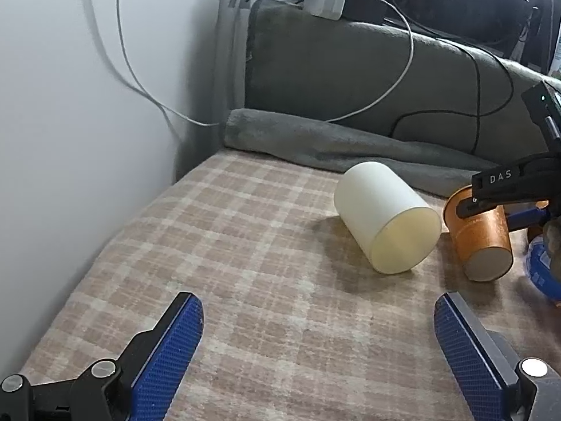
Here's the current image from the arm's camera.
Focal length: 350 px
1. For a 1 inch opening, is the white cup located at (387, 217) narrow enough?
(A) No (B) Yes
A
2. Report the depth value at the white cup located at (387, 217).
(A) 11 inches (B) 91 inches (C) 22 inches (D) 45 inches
A
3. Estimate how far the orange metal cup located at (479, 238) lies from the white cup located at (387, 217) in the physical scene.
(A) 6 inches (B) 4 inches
B
